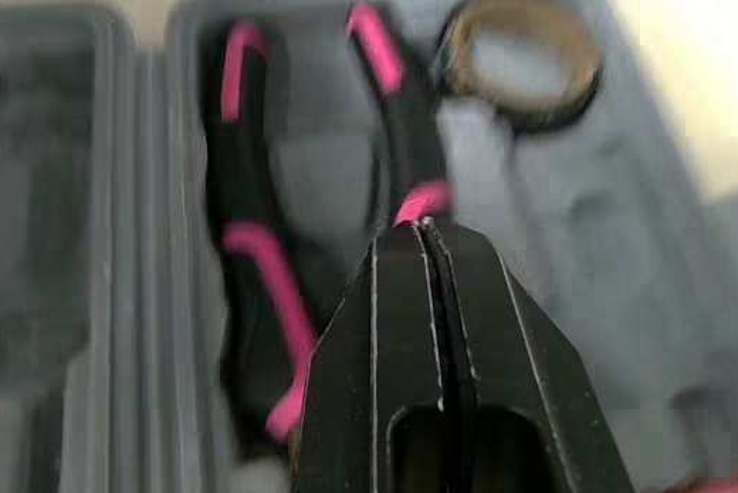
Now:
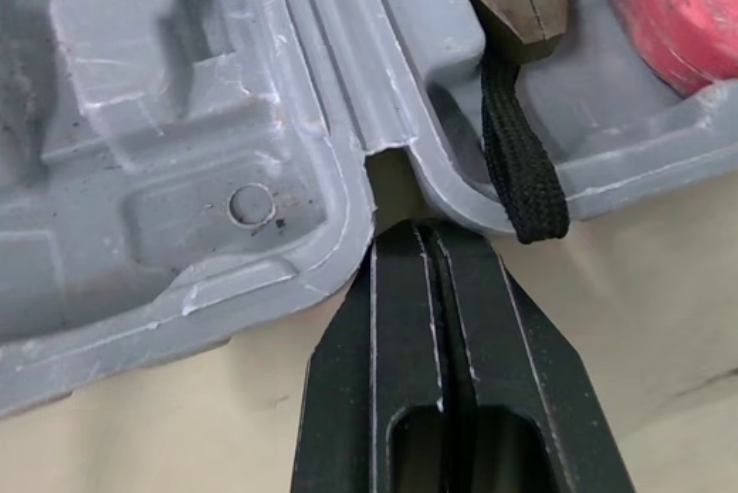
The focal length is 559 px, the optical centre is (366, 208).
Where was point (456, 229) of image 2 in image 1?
on the gripper
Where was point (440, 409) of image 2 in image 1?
on the gripper
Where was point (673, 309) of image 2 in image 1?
out of view
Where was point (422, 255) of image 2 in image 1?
on the gripper
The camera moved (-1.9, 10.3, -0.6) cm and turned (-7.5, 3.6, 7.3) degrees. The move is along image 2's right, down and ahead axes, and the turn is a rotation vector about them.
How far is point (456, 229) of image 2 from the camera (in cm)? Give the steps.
In image 1: it moves with the camera, so can't triangulate
Estimated depth ≈ 9.1 cm
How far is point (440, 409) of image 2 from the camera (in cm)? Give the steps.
In image 1: it moves with the camera, so can't triangulate
Estimated depth ≈ 5.8 cm
